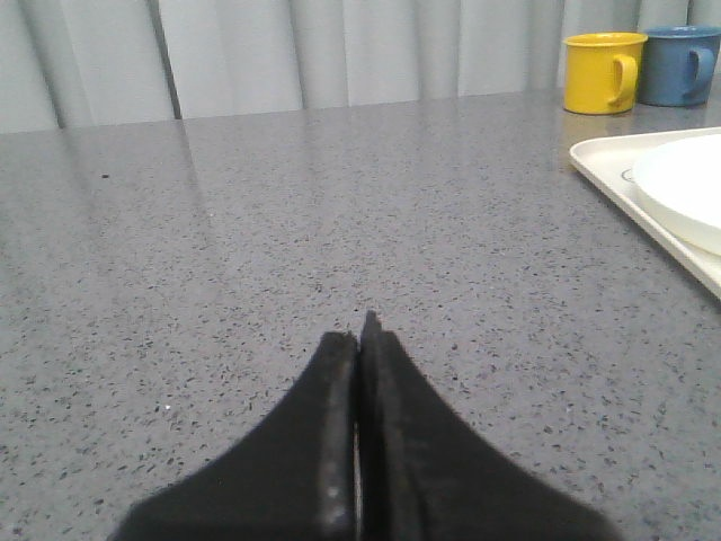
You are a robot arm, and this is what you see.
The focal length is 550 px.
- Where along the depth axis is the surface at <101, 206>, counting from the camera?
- 438 millimetres.
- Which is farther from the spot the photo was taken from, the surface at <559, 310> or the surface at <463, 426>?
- The surface at <559, 310>.
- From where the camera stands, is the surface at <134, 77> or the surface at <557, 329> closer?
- The surface at <557, 329>.
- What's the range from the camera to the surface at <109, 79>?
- 672 millimetres.
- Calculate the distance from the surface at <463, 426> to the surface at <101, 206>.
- 423 millimetres.
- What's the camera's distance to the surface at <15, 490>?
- 189 millimetres.
